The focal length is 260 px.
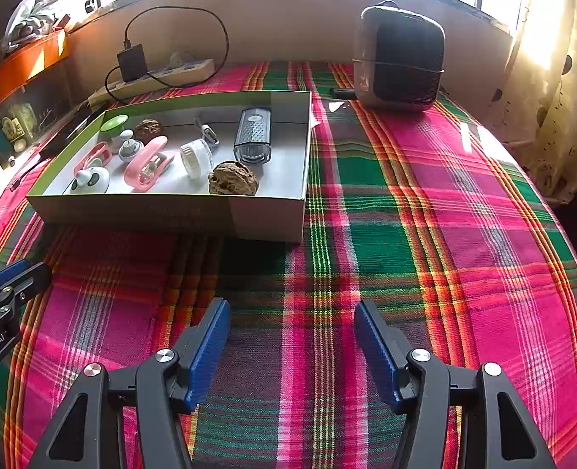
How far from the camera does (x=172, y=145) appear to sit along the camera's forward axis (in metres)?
0.22

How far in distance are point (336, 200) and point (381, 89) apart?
6.91 inches

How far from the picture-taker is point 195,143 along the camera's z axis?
0.17 m

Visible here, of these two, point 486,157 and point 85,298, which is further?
point 486,157

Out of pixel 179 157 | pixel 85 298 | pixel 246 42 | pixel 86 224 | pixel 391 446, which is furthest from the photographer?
pixel 246 42

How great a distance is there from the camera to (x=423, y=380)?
0.06 m

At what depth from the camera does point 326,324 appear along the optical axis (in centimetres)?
12.0

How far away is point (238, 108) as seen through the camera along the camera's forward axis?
22.7cm

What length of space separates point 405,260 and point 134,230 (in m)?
0.17

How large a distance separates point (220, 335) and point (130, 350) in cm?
5.9

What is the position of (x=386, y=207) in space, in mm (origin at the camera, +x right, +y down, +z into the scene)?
(66, -18, 167)

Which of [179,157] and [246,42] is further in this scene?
[246,42]

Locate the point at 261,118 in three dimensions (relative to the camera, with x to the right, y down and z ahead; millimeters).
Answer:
(-23, -97, 201)

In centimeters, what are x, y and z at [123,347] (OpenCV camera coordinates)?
(-8.8, 5.9, 10.8)

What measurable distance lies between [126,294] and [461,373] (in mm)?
164

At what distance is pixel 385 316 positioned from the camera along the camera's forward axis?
12.1 centimetres

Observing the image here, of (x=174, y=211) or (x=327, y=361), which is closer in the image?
(x=327, y=361)

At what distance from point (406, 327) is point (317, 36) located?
0.51 metres

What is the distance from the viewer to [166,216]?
13.9cm

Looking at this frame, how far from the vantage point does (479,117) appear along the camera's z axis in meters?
0.49

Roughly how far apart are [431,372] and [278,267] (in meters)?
0.10

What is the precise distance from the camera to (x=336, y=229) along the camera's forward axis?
0.16 meters

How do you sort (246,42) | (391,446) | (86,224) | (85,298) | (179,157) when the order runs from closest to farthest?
(391,446) < (85,298) < (86,224) < (179,157) < (246,42)
